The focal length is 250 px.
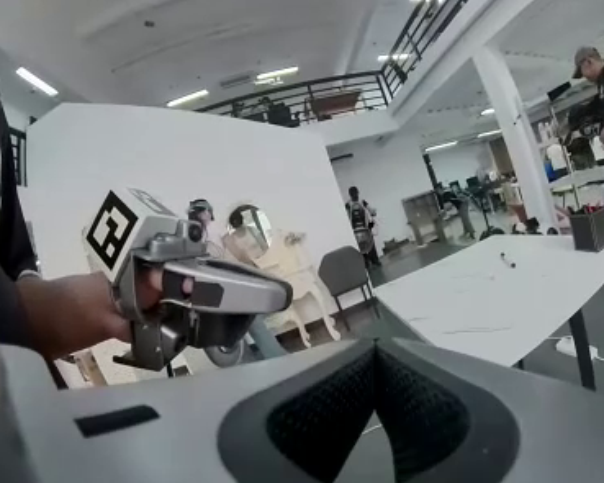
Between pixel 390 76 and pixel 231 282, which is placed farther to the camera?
pixel 390 76

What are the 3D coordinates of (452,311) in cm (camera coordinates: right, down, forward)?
(37.3, 19.1, 54.2)

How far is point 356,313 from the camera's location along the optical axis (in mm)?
2696

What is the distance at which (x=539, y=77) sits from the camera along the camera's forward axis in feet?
8.419

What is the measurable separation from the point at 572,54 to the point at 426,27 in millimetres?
2629

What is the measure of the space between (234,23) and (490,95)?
5.743 meters

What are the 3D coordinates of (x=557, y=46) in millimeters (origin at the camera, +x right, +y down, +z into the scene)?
(3479, -2923, 1668)

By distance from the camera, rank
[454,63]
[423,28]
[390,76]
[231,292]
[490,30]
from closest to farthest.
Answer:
[231,292] < [490,30] < [454,63] < [423,28] < [390,76]

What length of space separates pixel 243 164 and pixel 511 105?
2884 millimetres

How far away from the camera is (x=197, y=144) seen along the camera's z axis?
263.1 cm

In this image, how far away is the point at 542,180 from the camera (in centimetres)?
163.1

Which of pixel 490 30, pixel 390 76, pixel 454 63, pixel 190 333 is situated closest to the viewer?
pixel 190 333

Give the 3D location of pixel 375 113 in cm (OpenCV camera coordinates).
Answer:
(124.3, -235.5, 403.5)

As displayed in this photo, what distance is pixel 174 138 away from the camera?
2.616 m

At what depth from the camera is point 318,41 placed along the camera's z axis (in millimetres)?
5713

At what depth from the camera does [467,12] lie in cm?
150.3

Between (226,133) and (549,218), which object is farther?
(226,133)

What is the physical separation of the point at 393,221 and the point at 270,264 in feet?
10.259

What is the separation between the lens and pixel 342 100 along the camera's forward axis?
4286 millimetres

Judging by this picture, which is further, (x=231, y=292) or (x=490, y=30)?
(x=490, y=30)

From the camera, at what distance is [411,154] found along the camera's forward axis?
15.357 feet

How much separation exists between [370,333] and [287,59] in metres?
7.502

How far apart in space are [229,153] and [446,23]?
3.272 metres
